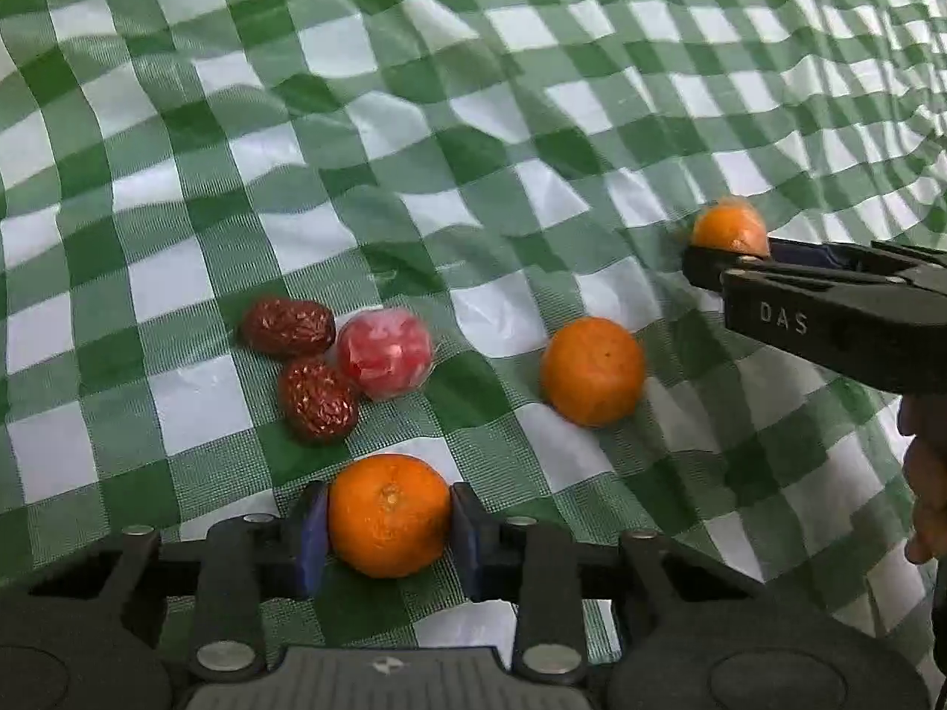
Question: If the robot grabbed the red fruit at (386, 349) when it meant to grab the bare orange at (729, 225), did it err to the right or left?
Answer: left

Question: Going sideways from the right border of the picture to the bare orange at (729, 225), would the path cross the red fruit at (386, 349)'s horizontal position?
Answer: no

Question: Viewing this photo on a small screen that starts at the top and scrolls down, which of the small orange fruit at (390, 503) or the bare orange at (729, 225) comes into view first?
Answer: the bare orange

